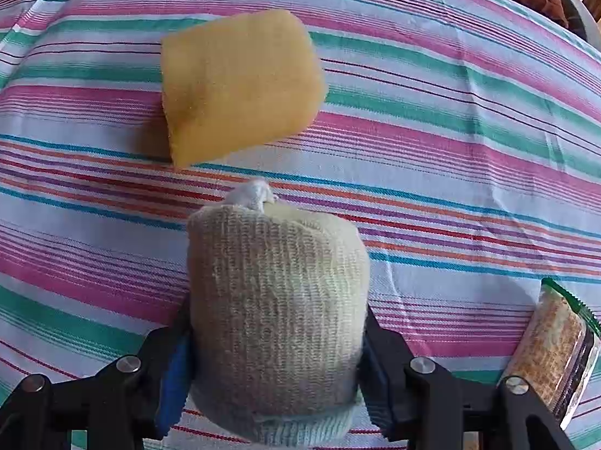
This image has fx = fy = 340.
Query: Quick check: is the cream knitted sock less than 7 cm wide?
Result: yes
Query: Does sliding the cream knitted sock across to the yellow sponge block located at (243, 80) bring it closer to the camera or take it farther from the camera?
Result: farther
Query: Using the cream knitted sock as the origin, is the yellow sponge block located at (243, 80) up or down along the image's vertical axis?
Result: up
